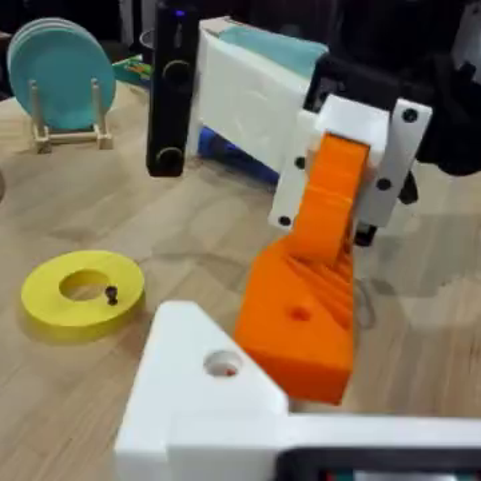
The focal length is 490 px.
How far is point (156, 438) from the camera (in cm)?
10.8
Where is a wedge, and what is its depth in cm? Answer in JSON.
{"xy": [302, 301], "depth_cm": 16.8}
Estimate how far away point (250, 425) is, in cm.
10.5
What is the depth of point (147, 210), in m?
0.500
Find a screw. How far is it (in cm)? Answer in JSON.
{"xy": [111, 293], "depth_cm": 36.1}
